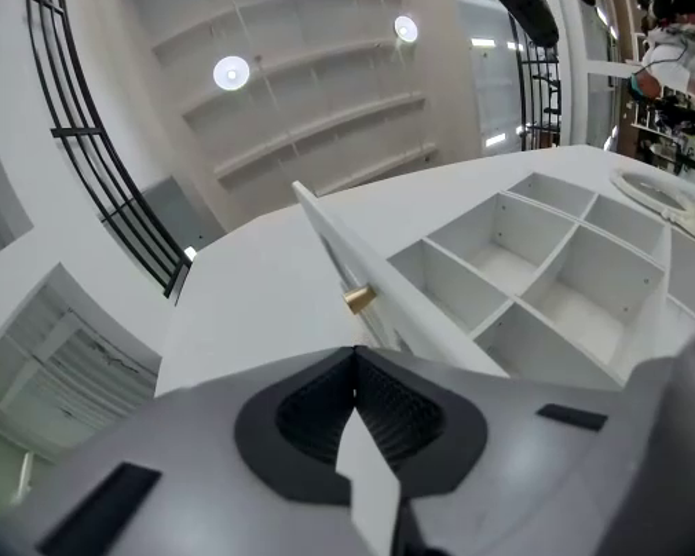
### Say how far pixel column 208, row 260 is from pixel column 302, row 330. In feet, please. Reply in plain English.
I'd say 4.6 feet.

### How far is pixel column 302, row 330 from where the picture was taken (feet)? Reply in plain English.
Approximately 2.7 feet.

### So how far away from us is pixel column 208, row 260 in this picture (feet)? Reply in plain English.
The camera is 5.5 feet from pixel column 208, row 260.

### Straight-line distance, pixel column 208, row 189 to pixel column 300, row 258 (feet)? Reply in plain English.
I get 10.1 feet.

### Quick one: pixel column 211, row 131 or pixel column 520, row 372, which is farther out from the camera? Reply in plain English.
I think pixel column 211, row 131.

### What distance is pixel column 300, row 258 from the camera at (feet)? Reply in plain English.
3.9 feet, roughly.

